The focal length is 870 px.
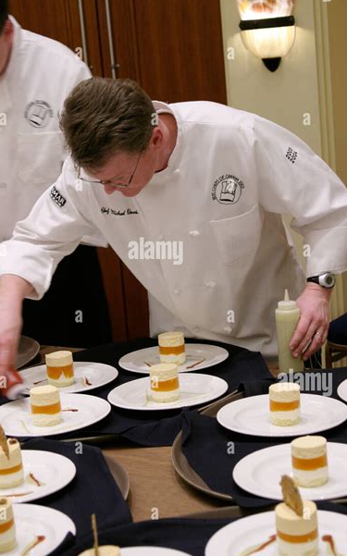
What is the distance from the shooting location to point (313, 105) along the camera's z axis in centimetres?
367

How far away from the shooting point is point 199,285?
2.36 meters

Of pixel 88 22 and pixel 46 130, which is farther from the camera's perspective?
pixel 88 22

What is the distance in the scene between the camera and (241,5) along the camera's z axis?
3.67 m

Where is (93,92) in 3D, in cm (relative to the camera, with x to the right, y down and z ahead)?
(-18, -42, 194)

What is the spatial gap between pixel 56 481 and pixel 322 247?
3.39 ft

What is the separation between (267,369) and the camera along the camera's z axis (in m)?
2.04

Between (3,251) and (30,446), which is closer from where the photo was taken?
(30,446)

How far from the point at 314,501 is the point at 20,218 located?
1.86m

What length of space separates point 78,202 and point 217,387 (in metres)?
0.75

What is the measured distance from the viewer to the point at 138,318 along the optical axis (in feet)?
14.8

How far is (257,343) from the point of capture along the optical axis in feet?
7.73

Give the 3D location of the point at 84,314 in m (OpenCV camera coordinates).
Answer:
(-0.31, 0.13, 3.01)

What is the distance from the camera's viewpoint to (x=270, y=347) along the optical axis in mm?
2335

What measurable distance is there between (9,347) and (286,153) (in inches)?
34.6

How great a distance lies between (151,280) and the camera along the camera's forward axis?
96.2 inches

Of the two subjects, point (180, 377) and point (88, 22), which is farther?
point (88, 22)

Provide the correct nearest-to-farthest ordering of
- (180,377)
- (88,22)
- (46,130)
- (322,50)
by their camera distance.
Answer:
(180,377)
(46,130)
(322,50)
(88,22)

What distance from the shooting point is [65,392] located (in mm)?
2064

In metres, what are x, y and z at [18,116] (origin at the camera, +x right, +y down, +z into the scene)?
(-0.52, -0.54, 2.90)

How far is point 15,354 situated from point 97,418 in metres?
0.30

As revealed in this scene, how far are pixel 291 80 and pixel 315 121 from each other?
0.20 metres

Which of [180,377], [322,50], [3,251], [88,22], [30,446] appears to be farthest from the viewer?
[88,22]
